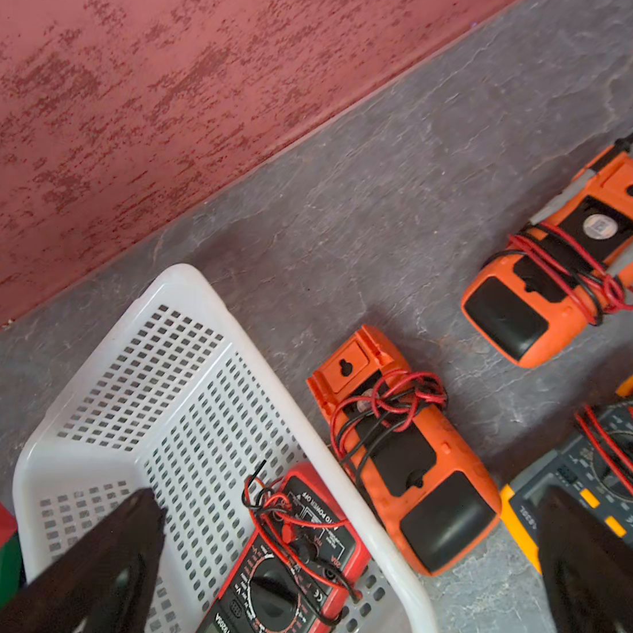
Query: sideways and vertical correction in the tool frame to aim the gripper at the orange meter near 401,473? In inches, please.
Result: Right 1.6 inches; down 5.5 inches
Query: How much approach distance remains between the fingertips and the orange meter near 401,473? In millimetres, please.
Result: Approx. 128 millimetres
